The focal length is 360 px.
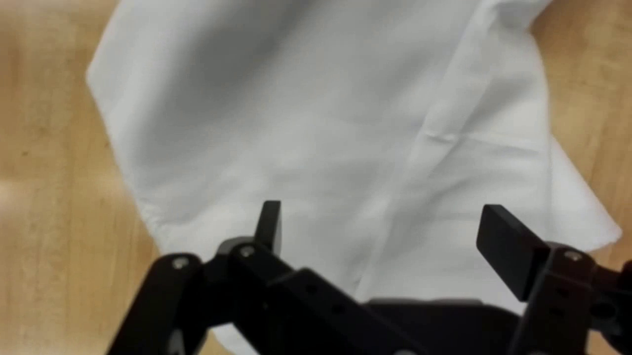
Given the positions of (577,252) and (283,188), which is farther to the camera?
(283,188)

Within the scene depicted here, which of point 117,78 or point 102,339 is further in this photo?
point 102,339

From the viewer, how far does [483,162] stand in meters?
0.189

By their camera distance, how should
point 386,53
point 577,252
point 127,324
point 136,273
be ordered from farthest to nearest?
point 136,273
point 386,53
point 577,252
point 127,324

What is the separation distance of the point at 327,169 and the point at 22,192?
0.569 ft

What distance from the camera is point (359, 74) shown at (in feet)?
0.623

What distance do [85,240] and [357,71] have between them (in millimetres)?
183

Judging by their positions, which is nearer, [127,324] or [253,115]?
[127,324]

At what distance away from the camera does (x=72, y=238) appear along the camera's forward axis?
0.692 feet

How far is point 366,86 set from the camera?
0.626 feet

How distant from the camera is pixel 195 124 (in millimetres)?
196

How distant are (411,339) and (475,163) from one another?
0.457ft

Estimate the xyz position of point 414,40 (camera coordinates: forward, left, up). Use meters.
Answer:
(0.181, -0.049, 0.069)

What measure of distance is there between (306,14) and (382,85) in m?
0.053

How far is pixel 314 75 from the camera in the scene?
0.192 meters

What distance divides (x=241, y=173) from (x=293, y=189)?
0.030 m

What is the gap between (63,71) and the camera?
0.194 metres

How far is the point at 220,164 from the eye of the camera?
201mm

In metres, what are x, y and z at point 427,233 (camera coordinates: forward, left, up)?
(0.201, -0.061, -0.031)

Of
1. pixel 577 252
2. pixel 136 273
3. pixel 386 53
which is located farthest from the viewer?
pixel 136 273

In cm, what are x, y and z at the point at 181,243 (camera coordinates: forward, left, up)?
(21.0, 7.8, -3.8)

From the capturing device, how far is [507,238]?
13.7 cm

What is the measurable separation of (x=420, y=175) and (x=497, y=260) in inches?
2.45
